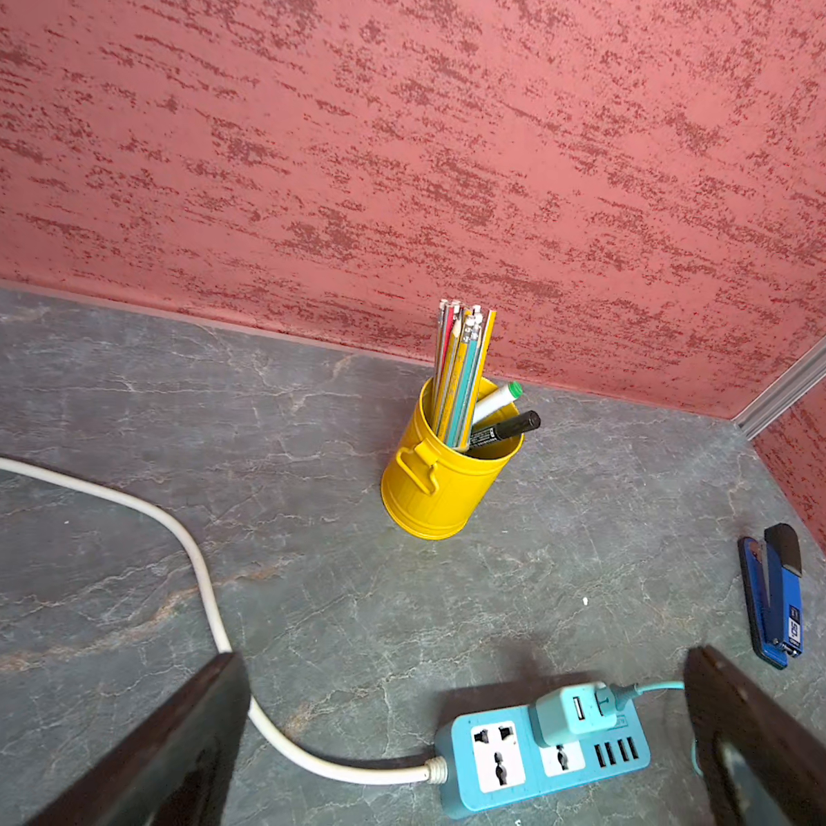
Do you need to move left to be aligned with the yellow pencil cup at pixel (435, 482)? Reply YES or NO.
YES.
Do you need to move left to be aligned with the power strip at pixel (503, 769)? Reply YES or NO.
NO.
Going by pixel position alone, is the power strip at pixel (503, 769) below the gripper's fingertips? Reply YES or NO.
YES.
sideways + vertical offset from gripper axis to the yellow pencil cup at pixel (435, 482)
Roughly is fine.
2 cm to the left / 13 cm down.
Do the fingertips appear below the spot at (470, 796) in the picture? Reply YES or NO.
NO.
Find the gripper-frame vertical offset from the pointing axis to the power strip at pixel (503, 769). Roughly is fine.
25 cm down.
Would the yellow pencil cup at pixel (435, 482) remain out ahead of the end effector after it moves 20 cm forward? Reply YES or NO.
YES.
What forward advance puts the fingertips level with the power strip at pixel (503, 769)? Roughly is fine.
About 11 cm.
